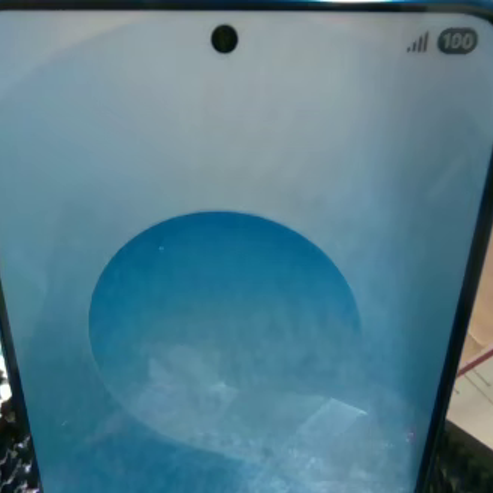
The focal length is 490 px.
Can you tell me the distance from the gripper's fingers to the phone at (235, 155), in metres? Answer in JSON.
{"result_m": 0.056}
